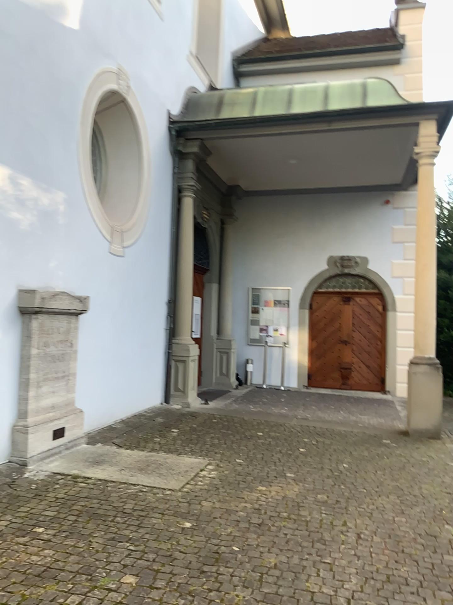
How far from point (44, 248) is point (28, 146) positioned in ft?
3.17

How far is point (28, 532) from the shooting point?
3.18 meters

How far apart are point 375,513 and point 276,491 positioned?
83 cm

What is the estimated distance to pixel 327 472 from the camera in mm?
4840

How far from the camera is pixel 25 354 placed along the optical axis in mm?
4816

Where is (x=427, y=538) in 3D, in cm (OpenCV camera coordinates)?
(134, 161, 332)

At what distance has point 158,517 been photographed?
11.6 feet

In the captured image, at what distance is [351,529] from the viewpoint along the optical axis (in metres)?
3.42

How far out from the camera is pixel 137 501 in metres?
3.83

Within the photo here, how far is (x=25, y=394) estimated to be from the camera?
4797 millimetres

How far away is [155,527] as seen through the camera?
335cm

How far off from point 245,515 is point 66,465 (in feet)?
6.08

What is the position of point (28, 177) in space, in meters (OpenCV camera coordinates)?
(-1.86, -1.12, 4.73)

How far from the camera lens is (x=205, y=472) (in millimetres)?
4629

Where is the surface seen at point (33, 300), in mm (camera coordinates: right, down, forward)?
(-1858, 41, 4836)
